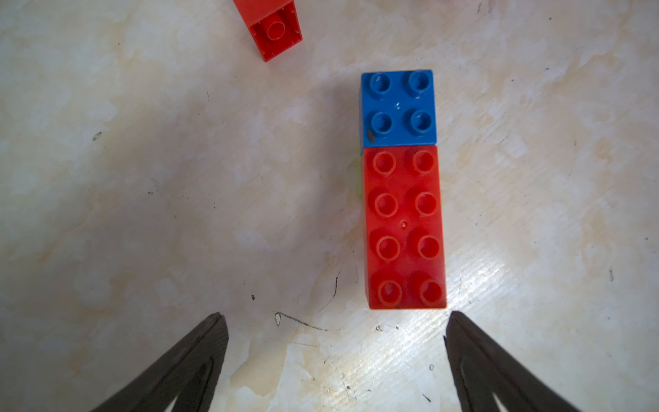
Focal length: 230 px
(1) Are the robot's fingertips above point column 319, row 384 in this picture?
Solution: yes
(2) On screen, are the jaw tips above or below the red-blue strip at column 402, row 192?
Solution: below
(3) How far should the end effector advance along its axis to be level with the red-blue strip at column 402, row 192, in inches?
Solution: 1.1
